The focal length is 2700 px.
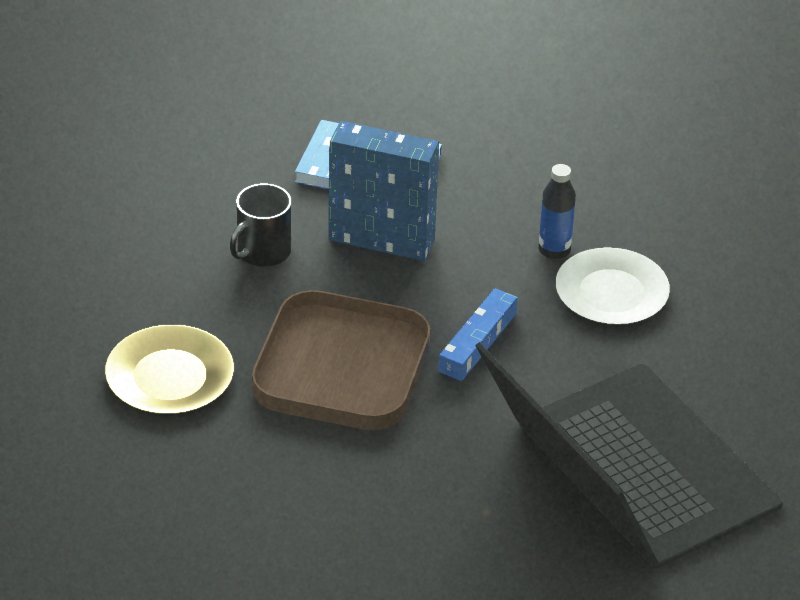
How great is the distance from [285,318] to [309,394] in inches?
6.85

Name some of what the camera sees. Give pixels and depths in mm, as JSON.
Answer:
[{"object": "bottle", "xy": [557, 214], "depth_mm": 4278}]

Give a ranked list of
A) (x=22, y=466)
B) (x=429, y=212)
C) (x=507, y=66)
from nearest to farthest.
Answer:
(x=22, y=466) → (x=429, y=212) → (x=507, y=66)

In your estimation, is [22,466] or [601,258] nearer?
[22,466]

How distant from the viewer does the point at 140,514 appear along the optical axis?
390.4 centimetres

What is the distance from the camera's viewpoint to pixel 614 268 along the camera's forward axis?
432.0cm

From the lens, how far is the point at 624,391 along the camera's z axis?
4101 mm

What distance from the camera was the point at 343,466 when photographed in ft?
13.08

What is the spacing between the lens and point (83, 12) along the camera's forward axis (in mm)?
4800

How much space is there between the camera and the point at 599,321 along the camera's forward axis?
4.21 metres

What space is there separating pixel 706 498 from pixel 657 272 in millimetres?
494

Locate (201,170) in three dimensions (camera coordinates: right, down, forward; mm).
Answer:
(-330, -215, 4483)

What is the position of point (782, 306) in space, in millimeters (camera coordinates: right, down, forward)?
(606, 10, 4271)

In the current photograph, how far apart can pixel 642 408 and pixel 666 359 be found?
0.13 m

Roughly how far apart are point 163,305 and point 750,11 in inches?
50.82

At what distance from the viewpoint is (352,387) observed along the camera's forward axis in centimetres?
410.5

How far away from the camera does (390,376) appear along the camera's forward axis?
13.535ft

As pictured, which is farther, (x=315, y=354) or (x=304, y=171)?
(x=304, y=171)
